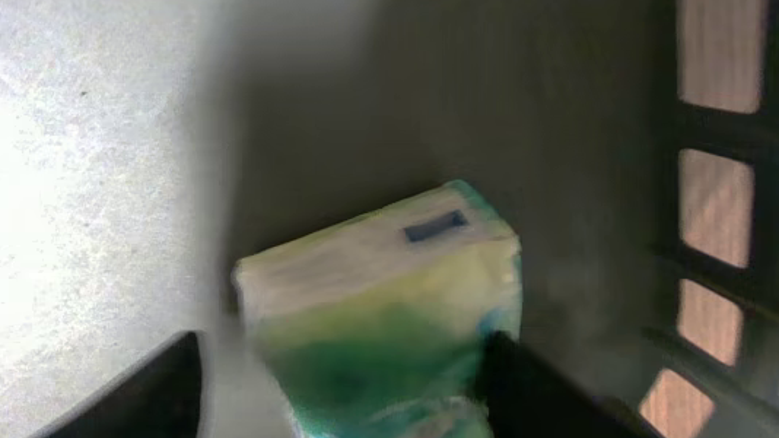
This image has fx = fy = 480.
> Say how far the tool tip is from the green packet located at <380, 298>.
1.0 inches
